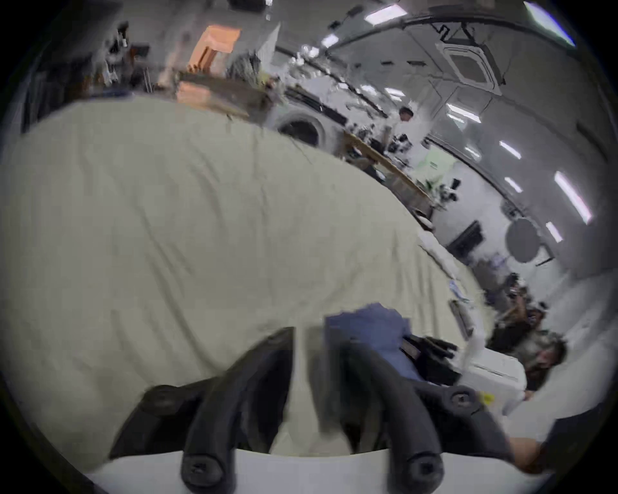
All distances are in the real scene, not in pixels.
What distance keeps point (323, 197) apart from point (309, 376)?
40.2 cm

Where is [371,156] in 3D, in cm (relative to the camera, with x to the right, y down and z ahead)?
(59.7, -87.3, 155.3)

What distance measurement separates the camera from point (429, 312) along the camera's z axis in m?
0.381

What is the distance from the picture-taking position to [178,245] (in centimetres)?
17.2

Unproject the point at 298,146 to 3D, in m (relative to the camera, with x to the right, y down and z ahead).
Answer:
(-0.046, -0.439, 0.720)

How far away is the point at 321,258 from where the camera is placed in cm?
29.6

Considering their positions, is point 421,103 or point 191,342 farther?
point 421,103

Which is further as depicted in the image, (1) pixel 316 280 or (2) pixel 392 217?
(2) pixel 392 217

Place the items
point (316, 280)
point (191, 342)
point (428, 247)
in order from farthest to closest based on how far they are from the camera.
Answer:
1. point (428, 247)
2. point (316, 280)
3. point (191, 342)

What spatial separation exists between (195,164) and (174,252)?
20.6 centimetres

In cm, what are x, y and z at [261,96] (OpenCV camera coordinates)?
(-36.5, -116.2, 106.0)

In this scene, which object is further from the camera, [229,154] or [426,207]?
[426,207]

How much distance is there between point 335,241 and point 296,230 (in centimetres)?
8.7

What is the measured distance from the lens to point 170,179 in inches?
8.64

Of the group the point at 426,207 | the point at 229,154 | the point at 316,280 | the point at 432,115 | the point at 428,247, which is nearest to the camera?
the point at 316,280

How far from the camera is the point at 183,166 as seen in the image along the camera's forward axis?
25.6cm

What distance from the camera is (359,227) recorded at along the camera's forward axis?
454 millimetres

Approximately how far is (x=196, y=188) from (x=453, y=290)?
895mm

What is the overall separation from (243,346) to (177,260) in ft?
0.364

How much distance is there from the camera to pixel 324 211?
0.412 meters

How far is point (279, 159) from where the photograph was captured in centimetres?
49.2

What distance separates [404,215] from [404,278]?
23.04 inches

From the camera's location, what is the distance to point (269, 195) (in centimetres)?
33.5
